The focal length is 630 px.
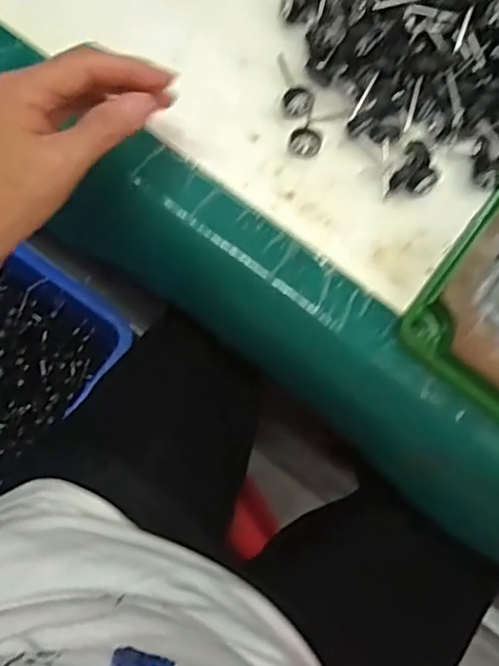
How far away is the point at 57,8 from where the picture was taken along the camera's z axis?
0.404 m

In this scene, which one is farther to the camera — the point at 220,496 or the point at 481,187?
the point at 220,496

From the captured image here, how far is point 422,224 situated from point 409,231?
10 mm

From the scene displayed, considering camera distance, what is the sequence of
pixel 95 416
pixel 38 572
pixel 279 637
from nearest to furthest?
1. pixel 38 572
2. pixel 279 637
3. pixel 95 416

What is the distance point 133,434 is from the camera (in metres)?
0.585

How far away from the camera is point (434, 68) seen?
1.289 ft

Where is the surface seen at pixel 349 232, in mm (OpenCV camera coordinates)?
(61, -63, 394)

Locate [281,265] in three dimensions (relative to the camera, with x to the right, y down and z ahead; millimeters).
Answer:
(19, -41, 385)

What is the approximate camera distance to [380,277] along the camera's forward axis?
1.281 feet

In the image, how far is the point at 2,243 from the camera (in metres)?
0.313

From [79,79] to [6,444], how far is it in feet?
2.682

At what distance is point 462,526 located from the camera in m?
0.417

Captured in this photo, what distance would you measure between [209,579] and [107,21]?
0.390 meters

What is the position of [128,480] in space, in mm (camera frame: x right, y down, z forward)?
(-113, 136, 577)

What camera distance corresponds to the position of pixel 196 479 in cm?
60.5

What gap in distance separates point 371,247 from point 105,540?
0.265m

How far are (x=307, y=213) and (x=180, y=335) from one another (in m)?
0.246

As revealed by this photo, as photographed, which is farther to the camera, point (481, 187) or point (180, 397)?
point (180, 397)

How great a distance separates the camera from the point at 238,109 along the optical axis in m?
0.407

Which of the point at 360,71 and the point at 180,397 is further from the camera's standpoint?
the point at 180,397

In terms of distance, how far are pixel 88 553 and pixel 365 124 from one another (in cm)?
33.1

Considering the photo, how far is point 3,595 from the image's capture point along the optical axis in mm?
388

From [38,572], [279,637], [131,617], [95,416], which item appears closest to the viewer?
[131,617]
